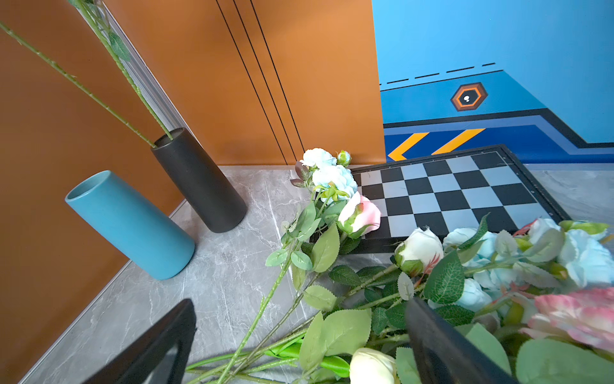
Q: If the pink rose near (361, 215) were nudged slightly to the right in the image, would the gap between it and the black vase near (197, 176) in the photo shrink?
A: no
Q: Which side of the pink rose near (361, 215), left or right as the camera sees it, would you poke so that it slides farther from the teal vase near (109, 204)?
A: left
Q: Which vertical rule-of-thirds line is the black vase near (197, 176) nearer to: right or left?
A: left
